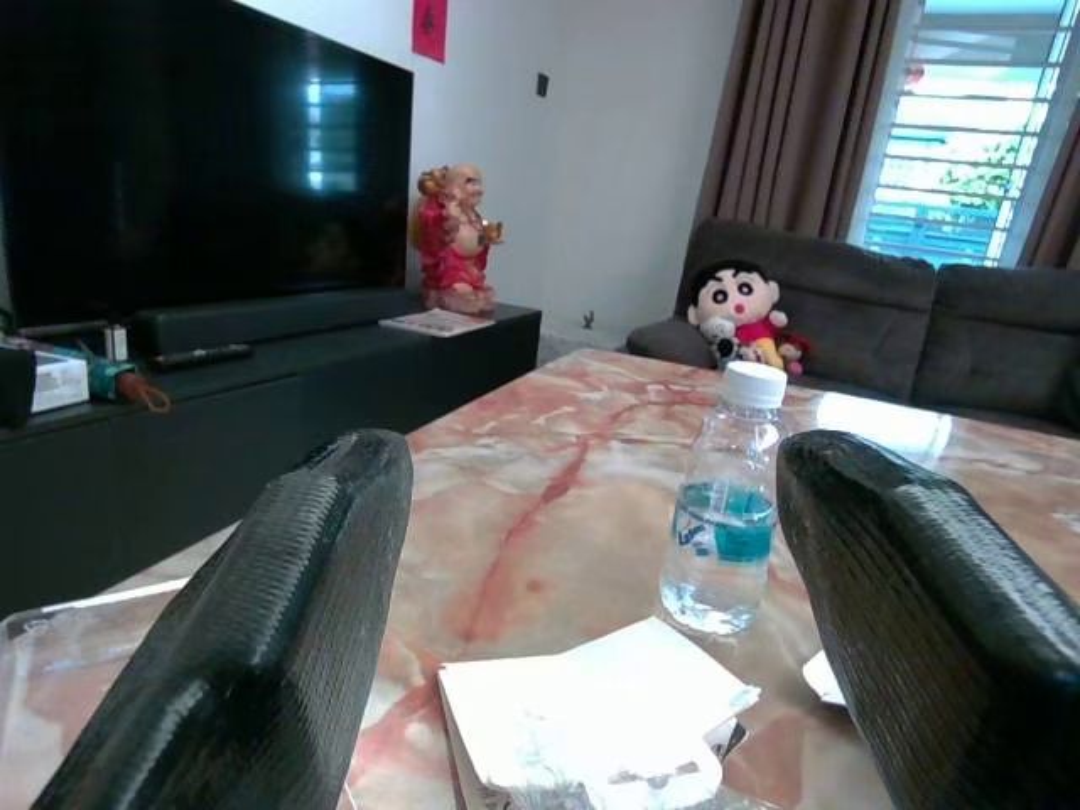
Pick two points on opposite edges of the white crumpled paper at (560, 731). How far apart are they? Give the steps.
Actual size ≈ 11.1 cm
Endpoints: (453, 750), (757, 697)
Size in the image = sqrt((757 - 453)^2 + (750 - 697)^2) = 309 px
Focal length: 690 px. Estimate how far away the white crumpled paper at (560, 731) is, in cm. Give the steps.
Distance = focal length * actual size / size in the image = 690 * 11.1 / 309 = 24.8 cm
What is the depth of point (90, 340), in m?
1.136
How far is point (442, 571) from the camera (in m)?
0.374
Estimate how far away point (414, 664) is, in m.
0.297
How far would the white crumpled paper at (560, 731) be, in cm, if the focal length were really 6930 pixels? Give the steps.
Distance = focal length * actual size / size in the image = 6930 * 11.1 / 309 = 248.9 cm
